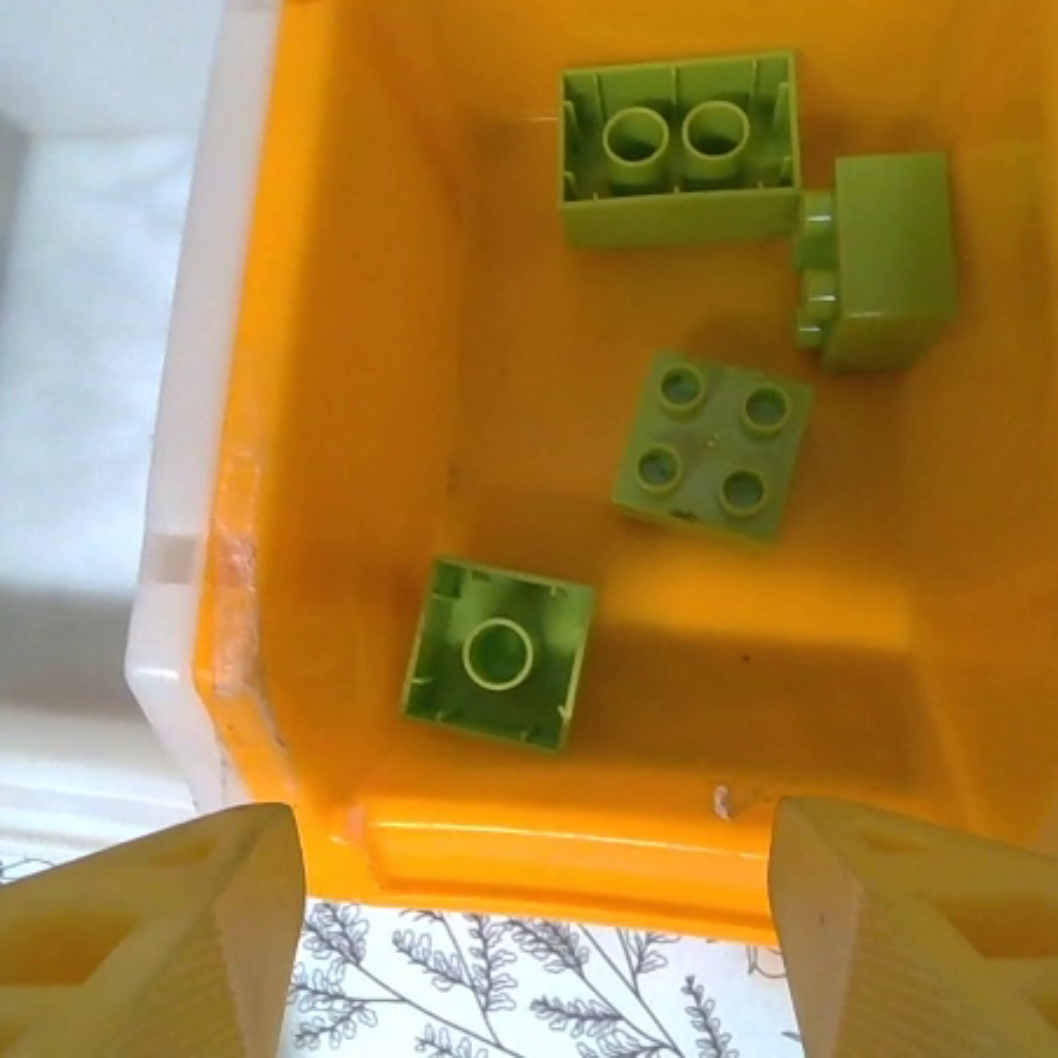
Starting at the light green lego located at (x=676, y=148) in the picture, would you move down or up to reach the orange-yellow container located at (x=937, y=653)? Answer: down
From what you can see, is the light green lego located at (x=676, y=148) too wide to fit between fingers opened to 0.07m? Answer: No
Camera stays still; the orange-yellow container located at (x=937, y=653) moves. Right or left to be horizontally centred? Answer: left
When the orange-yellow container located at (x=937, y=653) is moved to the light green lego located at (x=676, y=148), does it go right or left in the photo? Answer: left
